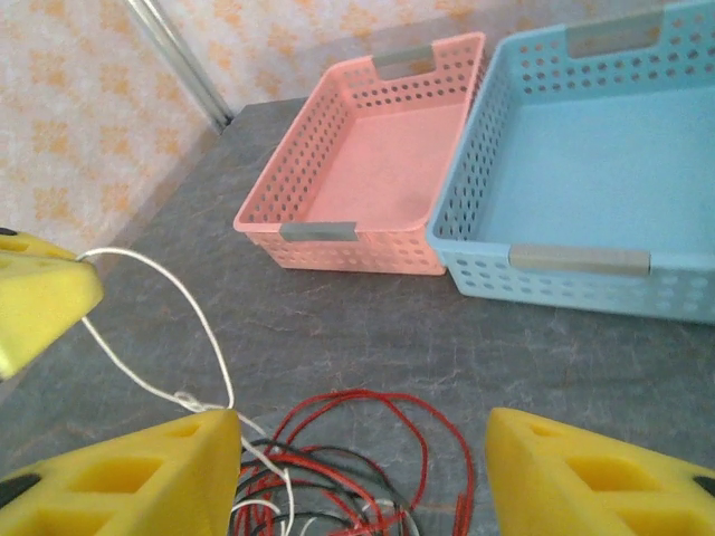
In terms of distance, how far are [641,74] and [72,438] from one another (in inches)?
27.34

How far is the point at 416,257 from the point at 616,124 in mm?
250

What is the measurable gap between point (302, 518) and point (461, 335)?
18.4 cm

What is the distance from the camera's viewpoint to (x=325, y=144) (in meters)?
0.563

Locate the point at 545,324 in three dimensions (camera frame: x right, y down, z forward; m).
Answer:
(0.142, 0.047, 0.337)

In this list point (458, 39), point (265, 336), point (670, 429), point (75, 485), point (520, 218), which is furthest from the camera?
point (458, 39)

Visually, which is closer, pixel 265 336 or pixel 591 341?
pixel 591 341

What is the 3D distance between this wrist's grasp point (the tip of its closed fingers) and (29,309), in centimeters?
11.4

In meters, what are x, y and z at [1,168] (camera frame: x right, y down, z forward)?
(-0.484, -0.130, 0.582)

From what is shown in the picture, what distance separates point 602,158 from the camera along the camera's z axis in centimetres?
41.3

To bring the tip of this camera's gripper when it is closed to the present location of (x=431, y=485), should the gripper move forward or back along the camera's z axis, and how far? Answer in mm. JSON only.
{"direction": "forward", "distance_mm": 205}

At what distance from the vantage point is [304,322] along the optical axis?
0.433m

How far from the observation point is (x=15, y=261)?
0.140 metres

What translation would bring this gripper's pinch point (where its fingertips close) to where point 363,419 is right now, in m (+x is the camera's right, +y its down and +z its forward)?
(0.001, 0.088, 0.253)

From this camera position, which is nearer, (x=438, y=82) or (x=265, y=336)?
(x=265, y=336)

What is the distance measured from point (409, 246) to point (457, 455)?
167mm

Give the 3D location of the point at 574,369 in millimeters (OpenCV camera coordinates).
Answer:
(152, 75, 310)

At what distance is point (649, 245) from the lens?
1.118 feet

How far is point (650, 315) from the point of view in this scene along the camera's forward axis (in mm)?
306

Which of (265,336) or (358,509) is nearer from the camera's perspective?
(358,509)

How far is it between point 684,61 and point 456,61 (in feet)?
0.736

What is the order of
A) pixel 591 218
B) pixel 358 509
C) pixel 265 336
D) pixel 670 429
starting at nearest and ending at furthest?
pixel 670 429
pixel 358 509
pixel 591 218
pixel 265 336

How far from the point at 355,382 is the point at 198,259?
306mm

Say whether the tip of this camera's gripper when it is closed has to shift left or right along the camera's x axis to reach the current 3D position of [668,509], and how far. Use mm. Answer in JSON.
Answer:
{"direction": "right", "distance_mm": 40}

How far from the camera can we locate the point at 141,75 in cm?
72.8

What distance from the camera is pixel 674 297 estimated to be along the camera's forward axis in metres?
0.276

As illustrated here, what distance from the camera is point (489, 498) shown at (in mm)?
281
